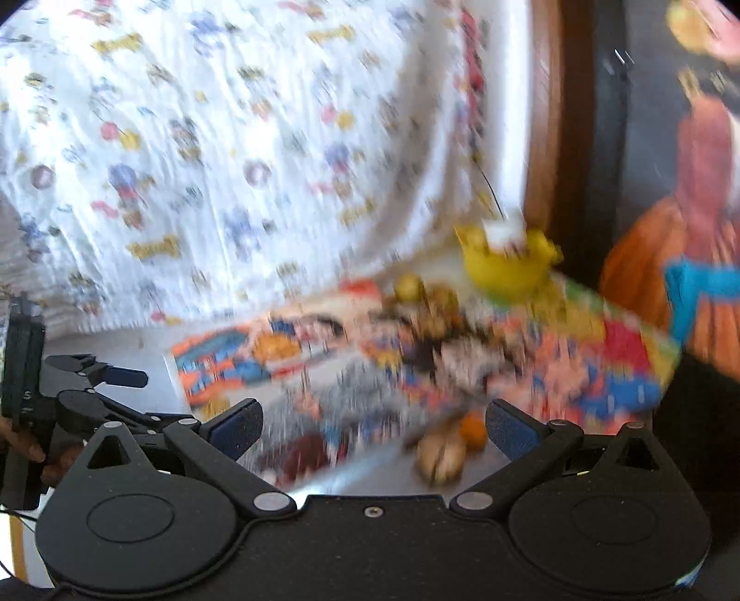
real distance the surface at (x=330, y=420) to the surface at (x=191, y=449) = 32 cm.
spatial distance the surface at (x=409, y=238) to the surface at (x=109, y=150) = 51 cm.
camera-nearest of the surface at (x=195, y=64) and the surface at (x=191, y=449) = The surface at (x=191, y=449).
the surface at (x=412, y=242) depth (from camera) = 63 cm.
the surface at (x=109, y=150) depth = 29 cm.
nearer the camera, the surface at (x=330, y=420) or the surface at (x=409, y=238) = The surface at (x=330, y=420).
